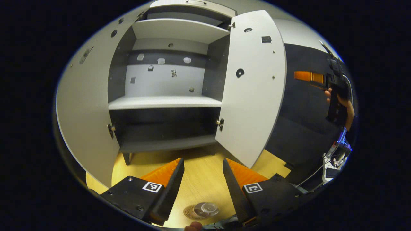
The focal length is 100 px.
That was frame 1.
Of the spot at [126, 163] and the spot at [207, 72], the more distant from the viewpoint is the spot at [207, 72].
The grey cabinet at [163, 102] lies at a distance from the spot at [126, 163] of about 37.1 cm.
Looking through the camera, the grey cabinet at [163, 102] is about 34.7 cm away.
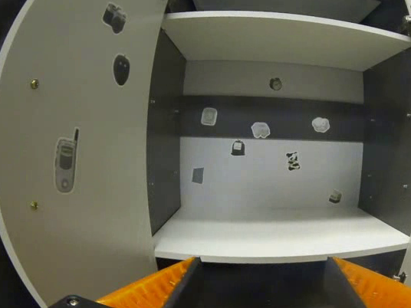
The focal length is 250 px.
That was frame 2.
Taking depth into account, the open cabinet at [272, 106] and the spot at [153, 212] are 40.5 cm apart.
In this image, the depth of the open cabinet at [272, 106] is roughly 59.4 cm.
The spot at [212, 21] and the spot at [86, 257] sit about 43.8 cm from each other.
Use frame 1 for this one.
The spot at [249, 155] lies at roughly 29.0 cm from the camera.
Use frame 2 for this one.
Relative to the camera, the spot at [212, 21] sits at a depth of 38.2 cm.
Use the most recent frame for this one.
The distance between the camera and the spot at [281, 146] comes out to 59.5 cm.
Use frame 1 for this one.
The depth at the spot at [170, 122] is 57.3 cm.
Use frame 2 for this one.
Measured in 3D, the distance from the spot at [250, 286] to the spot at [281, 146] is 40.2 cm.
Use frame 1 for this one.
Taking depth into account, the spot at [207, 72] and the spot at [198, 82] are 9.7 cm apart.
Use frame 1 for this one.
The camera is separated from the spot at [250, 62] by 27.1 cm.
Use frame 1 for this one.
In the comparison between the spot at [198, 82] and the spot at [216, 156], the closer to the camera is the spot at [216, 156].
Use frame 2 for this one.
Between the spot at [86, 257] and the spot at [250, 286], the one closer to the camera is the spot at [86, 257].
